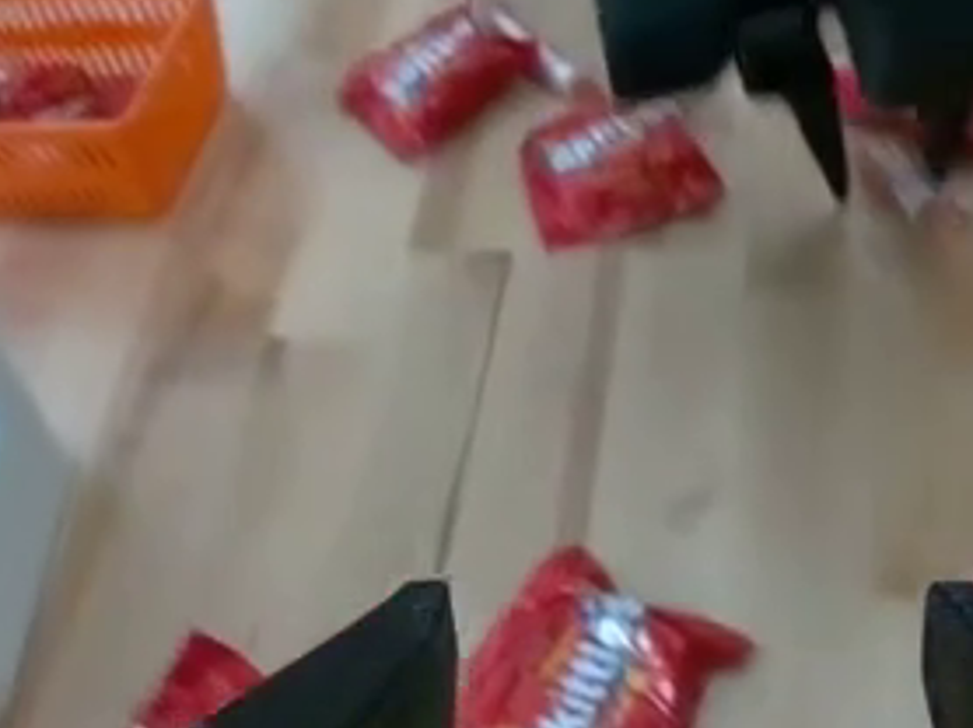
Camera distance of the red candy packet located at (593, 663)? 32.0 centimeters
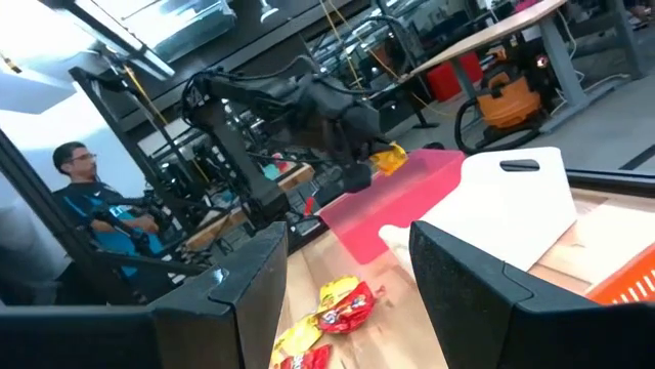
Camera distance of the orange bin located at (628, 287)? 21.6 centimeters
